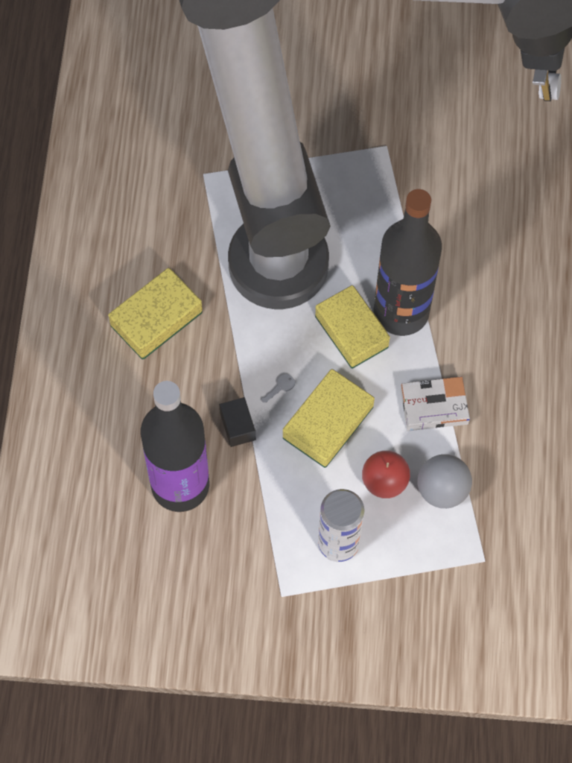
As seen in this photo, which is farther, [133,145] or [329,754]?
[329,754]

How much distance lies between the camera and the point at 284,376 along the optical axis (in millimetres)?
2254

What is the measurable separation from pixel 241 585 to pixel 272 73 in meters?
0.668

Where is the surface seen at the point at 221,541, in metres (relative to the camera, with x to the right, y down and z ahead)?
(-0.082, 0.204, 2.168)

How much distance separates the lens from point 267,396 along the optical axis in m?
2.243

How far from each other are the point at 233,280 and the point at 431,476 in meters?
0.394

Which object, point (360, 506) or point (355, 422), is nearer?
point (360, 506)

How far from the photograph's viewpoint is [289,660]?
210.7cm

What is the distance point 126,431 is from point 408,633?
1.479ft

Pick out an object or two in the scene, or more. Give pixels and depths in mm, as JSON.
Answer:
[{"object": "can", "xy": [340, 524], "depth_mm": 2035}, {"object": "sponge", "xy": [352, 326], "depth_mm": 2249}]

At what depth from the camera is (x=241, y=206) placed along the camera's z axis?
2135 mm

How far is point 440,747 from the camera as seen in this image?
2.953 m

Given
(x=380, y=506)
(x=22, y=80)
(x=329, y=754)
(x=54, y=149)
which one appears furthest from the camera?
(x=22, y=80)

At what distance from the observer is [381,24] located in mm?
2484

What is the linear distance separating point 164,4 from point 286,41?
0.189 m

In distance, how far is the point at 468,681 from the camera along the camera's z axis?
82.61 inches

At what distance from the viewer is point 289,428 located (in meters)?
2.194

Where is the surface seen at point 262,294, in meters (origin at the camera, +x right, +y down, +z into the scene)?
(-0.031, -0.116, 2.267)
